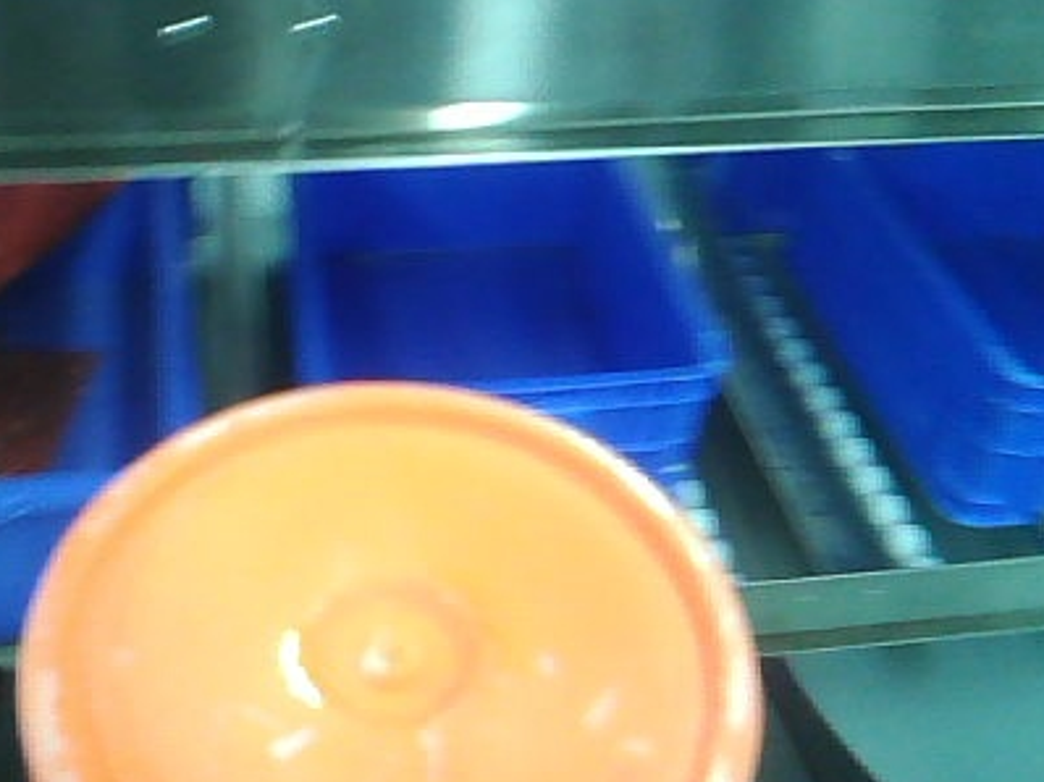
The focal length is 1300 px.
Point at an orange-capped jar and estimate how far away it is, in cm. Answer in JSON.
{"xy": [389, 678], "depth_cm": 9.1}
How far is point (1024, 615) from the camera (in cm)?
126.3
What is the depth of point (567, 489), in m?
0.101
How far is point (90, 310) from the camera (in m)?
1.212
